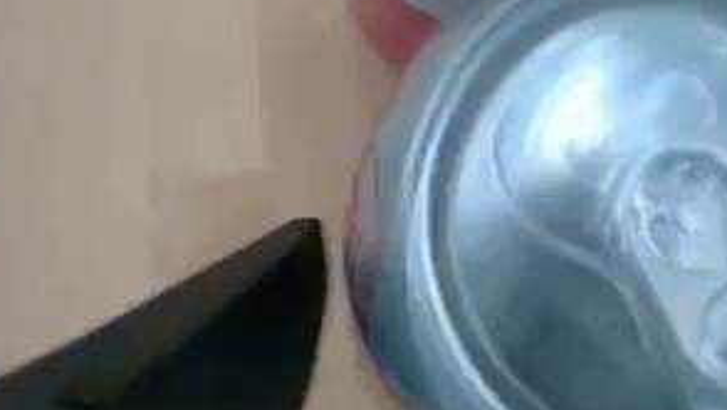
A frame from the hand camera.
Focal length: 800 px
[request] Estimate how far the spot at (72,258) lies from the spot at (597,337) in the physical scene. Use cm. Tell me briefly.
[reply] Just about 29.9 cm.
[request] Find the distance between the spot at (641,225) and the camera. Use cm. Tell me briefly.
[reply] Roughly 7.5 cm from the viewpoint.
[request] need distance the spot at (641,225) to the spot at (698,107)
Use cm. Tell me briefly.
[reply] approx 1.4 cm
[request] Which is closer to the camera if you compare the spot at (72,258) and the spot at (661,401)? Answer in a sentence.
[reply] Pretty sure it's the spot at (661,401).
